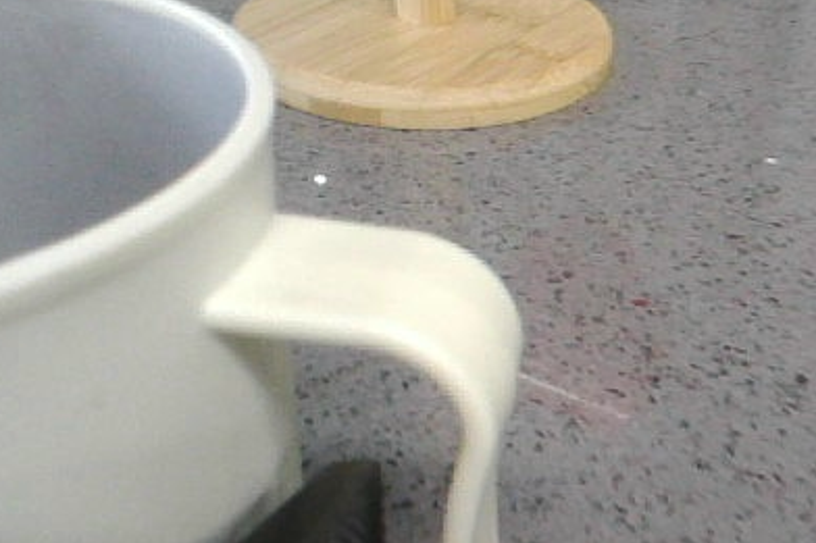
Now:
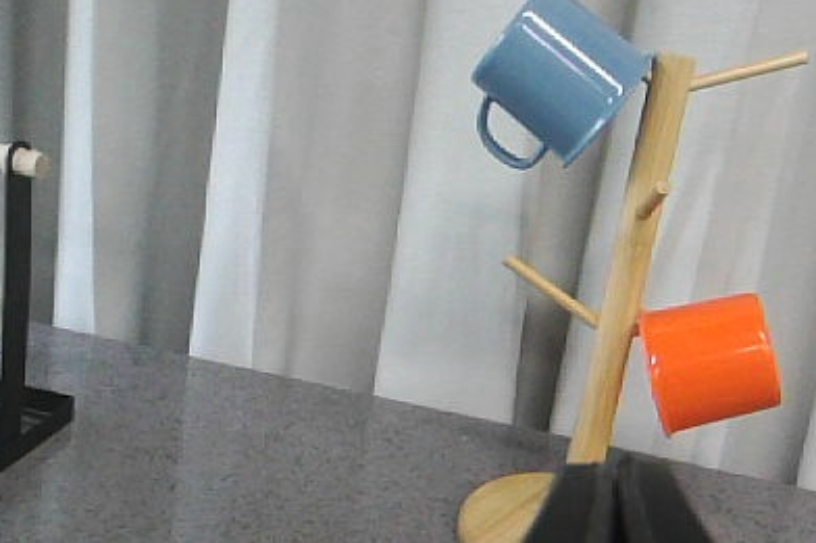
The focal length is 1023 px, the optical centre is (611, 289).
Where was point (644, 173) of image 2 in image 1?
out of view
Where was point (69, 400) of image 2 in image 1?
out of view
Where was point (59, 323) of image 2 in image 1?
out of view
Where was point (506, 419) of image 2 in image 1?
out of view
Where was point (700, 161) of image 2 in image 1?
out of view
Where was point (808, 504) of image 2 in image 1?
out of view
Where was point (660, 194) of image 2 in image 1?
out of view
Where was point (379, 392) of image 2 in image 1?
out of view
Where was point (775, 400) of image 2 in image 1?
out of view
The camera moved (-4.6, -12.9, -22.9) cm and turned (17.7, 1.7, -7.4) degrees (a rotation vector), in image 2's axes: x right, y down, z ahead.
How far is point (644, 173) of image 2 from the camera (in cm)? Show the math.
In image 1: out of view, so can't triangulate
Depth by eye ≈ 51.4 cm
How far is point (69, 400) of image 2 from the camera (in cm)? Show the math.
In image 1: out of view, so can't triangulate
Depth by eye ≈ 62.5 cm
